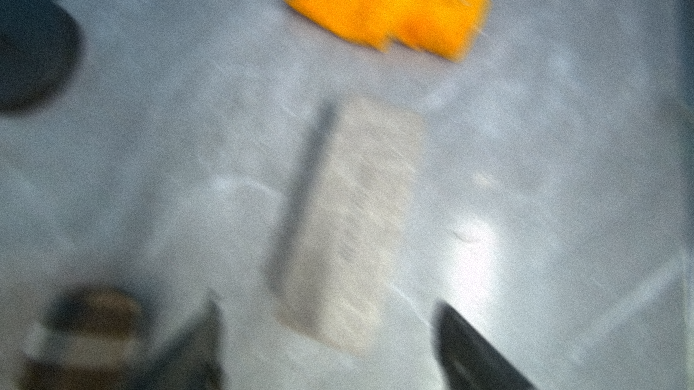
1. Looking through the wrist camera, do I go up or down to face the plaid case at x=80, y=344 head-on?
down
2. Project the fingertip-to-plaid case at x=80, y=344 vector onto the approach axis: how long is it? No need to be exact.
approximately 4 centimeters
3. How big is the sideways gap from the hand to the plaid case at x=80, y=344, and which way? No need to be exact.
16 centimeters left
